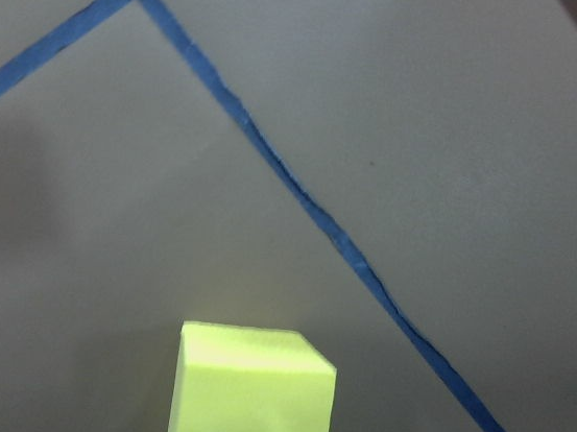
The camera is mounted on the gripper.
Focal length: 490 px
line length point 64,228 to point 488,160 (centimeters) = 22.6
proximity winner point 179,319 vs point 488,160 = point 179,319
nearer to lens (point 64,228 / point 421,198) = point 64,228
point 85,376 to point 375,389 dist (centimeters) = 14.8
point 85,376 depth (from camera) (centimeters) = 22.7
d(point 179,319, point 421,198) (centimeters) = 14.2
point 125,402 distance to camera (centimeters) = 23.2
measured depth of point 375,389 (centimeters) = 26.0
